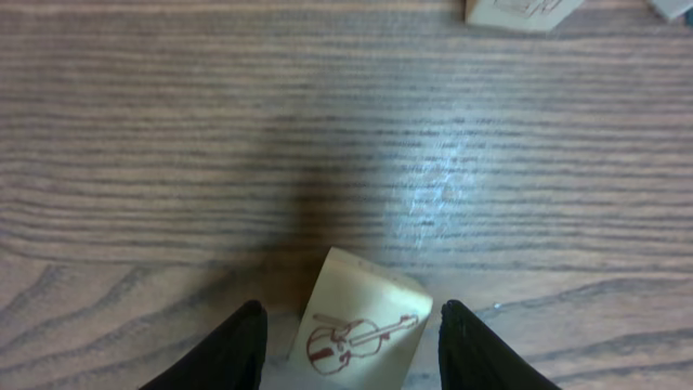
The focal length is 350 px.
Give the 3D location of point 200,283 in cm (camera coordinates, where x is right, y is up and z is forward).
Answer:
(-5.1, -3.0, 12.0)

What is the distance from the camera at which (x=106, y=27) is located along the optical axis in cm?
12.5

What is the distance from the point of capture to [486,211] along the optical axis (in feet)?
0.39

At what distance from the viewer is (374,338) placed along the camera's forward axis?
3.49 inches

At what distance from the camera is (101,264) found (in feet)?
0.40

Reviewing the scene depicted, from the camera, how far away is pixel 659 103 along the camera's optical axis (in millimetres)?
119

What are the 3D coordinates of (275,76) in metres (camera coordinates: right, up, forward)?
(-0.025, 0.042, 0.122)

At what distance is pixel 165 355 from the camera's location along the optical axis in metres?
0.12

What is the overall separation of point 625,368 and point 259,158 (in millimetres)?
142

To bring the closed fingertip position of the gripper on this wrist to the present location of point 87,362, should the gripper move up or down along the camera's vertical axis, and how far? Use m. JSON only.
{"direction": "down", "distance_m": 0.024}

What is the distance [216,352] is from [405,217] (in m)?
0.07

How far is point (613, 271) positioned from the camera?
0.12 metres

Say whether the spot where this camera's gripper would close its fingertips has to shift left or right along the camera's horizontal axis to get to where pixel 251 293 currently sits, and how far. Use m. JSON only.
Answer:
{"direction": "left", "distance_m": 0.032}

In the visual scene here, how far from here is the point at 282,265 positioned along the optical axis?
0.393 feet

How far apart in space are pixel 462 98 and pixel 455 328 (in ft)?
0.25

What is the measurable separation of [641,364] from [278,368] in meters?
0.12

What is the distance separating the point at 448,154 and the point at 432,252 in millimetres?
34

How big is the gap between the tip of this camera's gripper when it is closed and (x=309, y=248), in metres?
0.03

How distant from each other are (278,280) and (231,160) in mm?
44

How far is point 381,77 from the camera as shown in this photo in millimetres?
121

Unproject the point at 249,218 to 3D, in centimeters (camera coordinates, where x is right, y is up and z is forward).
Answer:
(-3.4, -0.8, 12.1)

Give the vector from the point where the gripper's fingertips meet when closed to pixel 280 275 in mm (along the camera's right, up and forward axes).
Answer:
(-22, 6, 25)
